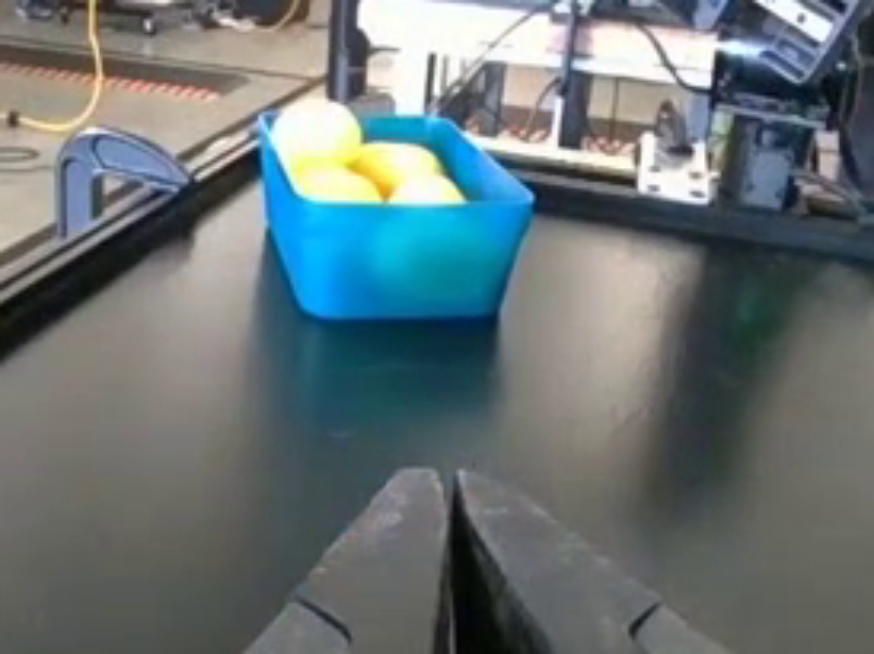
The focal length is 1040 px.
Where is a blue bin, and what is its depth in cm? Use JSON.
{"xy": [377, 260], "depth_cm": 51.0}
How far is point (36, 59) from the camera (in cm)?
436.7
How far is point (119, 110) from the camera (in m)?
3.790
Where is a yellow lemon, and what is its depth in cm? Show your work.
Position in the image: (314, 132)
Edge pixels: (272, 142), (357, 126)
Size in pixels = √((357 - 272)² + (142 - 126)²) = 86 px
Real size ≈ 5.1 cm
Depth = focal length × real size / size in pixels = 1040 × 5.1 / 86 = 61.7 cm
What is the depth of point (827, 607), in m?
0.342
